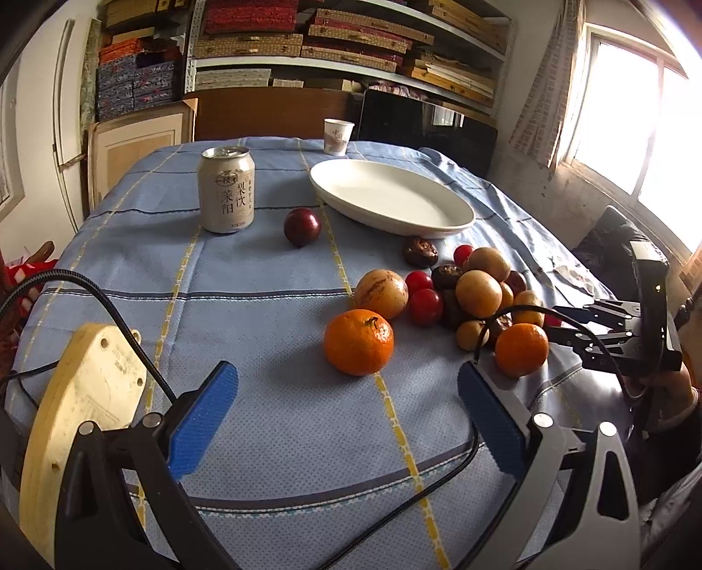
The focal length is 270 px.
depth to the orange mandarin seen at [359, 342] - 162 millimetres
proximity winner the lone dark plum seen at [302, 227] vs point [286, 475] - Point [286, 475]
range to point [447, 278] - 259 millimetres
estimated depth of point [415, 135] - 1320 millimetres
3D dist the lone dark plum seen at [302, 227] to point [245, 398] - 178 millimetres
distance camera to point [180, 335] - 176 millimetres
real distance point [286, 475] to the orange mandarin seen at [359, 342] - 90 millimetres
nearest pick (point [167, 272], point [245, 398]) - Point [245, 398]
